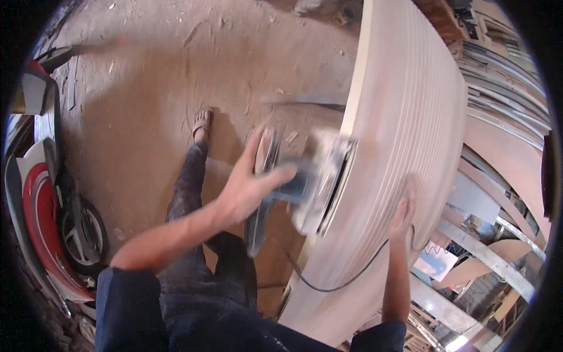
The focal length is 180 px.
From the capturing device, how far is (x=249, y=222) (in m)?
0.291

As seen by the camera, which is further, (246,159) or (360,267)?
(360,267)

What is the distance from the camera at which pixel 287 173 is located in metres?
0.244

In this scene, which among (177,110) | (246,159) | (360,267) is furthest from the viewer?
(177,110)

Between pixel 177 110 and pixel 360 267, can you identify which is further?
pixel 177 110

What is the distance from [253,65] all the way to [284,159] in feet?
2.738

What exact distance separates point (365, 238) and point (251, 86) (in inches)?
34.69

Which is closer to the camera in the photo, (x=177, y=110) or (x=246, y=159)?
(x=246, y=159)

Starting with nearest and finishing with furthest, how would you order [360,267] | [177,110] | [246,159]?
[246,159], [360,267], [177,110]

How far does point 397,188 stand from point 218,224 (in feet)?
1.308

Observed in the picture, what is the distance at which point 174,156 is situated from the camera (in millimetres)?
872

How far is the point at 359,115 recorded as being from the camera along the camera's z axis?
0.275 metres

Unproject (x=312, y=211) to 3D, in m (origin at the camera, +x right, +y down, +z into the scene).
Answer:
(0.050, 0.057, 0.288)

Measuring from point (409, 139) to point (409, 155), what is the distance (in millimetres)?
39

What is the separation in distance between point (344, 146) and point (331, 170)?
0.043 m

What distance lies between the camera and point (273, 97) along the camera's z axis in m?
0.927

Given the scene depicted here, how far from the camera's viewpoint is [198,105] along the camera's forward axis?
2.685 feet

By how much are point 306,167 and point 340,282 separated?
1.227 ft

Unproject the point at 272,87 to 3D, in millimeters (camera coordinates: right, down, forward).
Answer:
(-53, -493, 907)

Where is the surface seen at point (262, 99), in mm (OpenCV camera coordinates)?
(-104, -416, 910)

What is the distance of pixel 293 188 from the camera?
0.892ft

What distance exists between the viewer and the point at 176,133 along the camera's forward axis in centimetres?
82.9

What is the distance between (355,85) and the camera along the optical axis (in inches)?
10.86
